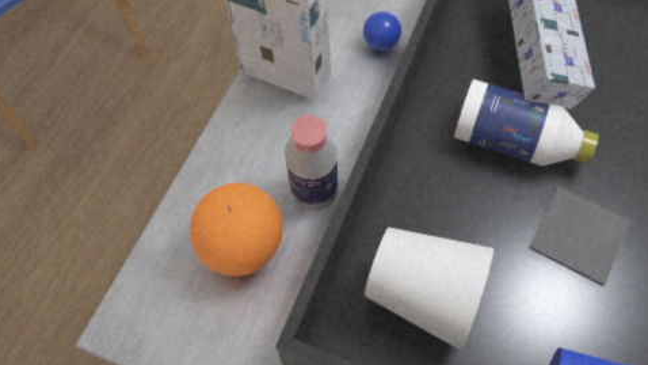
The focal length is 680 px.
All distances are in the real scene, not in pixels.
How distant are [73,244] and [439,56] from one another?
3.979 ft

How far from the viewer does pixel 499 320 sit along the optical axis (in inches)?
23.77

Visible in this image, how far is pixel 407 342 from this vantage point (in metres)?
0.598

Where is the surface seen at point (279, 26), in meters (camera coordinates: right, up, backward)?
(-0.042, 0.147, -0.630)

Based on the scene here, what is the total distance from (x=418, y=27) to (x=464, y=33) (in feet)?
0.354

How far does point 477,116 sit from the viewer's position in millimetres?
636

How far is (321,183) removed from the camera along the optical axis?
0.612 meters

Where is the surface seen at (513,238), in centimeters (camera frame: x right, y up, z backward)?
(17.7, -5.2, -63.8)

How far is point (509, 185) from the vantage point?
2.174 feet

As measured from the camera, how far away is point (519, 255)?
63.0 cm

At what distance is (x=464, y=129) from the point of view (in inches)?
25.48

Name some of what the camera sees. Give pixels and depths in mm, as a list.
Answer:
- ball (381, 30): 710 mm
- tile (580, 235): 632 mm

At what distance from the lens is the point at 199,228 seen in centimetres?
58.3
